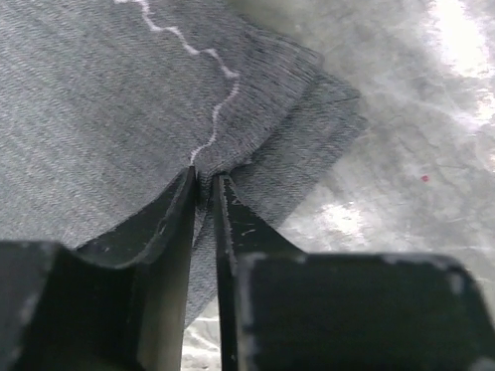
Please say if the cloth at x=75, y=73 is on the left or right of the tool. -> Going by the photo, left.
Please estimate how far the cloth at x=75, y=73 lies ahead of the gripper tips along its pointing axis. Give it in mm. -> 42mm ahead.
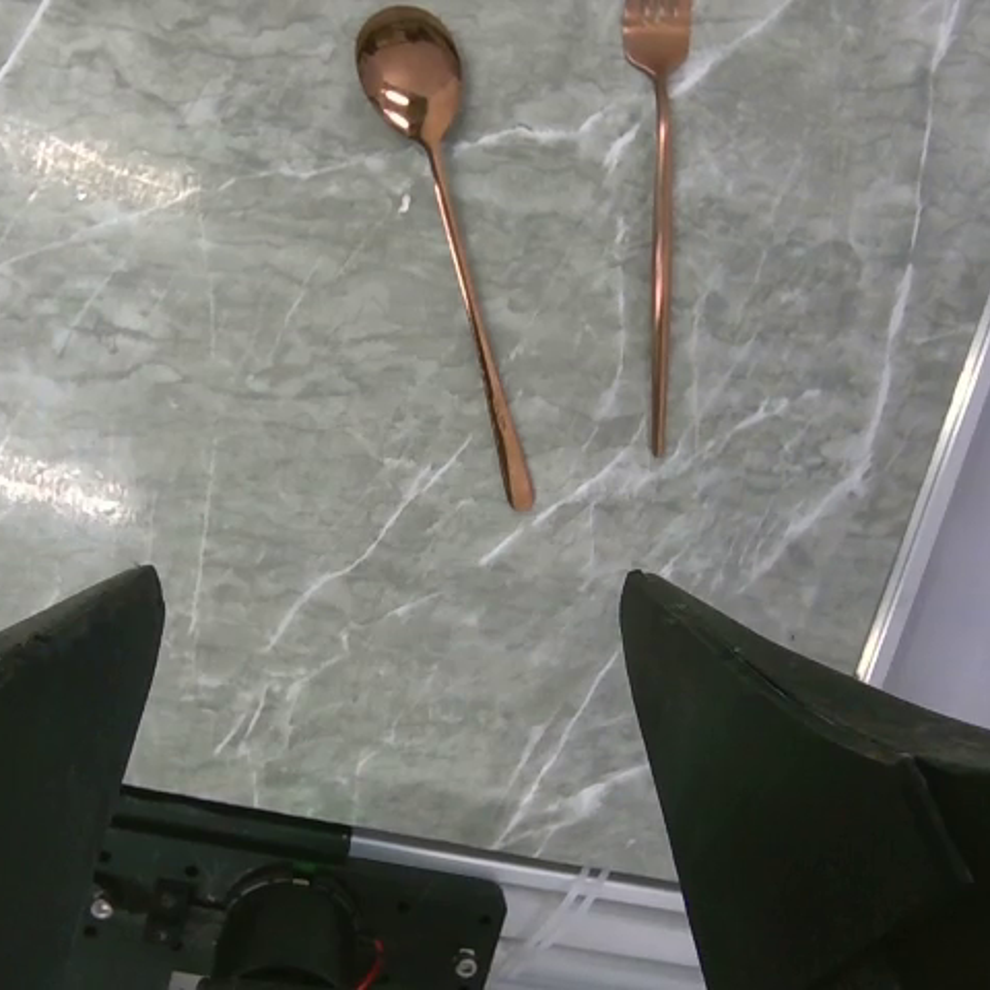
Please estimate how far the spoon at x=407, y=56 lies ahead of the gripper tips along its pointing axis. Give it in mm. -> 248mm ahead.
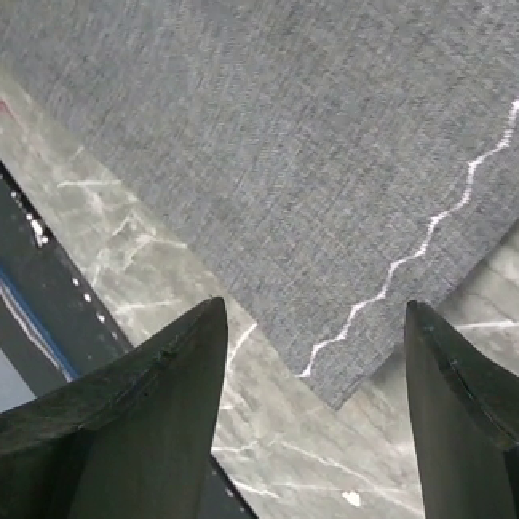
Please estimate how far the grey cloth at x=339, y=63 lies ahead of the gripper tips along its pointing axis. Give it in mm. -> 103mm ahead.
